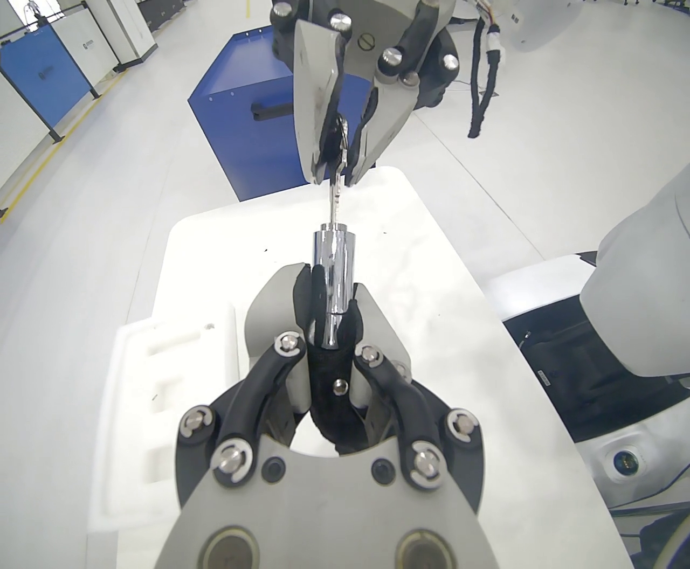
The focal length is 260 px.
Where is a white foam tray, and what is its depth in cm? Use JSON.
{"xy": [161, 345], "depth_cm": 42.4}
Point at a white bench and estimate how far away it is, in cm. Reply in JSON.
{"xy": [431, 280], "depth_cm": 45.2}
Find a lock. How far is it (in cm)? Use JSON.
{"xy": [332, 252], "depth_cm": 11.2}
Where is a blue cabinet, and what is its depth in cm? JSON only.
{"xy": [242, 140], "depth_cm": 61.3}
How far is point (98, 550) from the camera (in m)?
0.785
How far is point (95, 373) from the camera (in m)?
1.160
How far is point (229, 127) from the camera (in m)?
0.588
